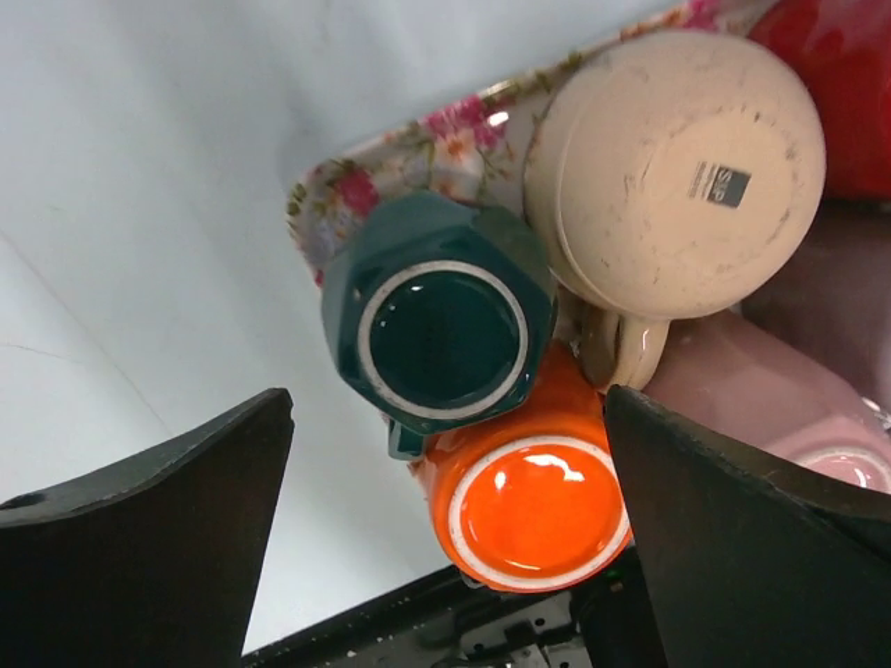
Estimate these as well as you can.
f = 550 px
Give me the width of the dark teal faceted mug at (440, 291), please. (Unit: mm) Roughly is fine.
My estimate is 71mm.
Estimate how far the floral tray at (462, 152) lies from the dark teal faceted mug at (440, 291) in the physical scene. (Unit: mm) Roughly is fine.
Looks like 116mm.
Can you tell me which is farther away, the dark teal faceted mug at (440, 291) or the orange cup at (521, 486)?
The orange cup is more distant.
